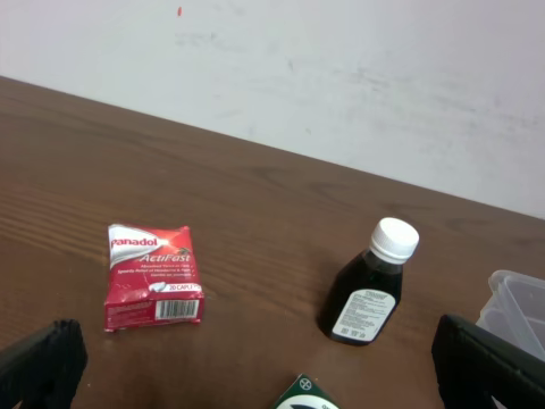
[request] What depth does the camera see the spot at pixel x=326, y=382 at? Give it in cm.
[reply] 28 centimeters.
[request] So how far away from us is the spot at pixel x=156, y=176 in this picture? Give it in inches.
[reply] 18 inches.
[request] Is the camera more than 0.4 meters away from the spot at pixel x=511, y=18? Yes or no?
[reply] Yes.
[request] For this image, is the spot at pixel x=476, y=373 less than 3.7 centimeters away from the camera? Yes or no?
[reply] No.
